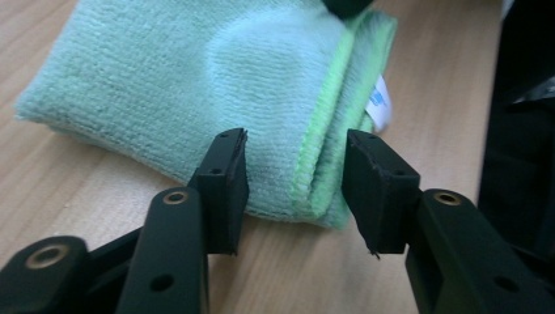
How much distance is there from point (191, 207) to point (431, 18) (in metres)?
0.19

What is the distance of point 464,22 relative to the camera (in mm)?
186

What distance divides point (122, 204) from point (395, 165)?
9.6 cm

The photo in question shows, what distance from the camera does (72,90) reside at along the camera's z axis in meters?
0.10

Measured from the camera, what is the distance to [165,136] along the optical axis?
10.7 cm

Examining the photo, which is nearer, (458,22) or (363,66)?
(363,66)

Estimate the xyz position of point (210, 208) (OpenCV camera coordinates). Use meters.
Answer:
(-0.017, 0.013, 0.073)

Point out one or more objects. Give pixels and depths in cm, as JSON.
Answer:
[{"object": "cloth", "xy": [216, 85], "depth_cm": 11.6}, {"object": "small white care label", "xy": [381, 106], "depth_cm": 12.8}]

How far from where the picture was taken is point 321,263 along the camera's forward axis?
0.11 metres

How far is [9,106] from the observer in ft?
0.37

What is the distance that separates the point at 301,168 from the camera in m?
0.10

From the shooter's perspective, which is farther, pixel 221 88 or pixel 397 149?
pixel 397 149

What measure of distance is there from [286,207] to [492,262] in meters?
0.06

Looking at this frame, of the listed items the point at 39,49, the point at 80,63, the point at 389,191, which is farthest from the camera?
the point at 39,49

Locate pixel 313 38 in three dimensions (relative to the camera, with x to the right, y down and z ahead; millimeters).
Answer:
(15, -51, 122)

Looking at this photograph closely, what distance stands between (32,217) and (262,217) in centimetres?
8.1

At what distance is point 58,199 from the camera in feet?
0.34

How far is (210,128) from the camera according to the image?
10.6 centimetres
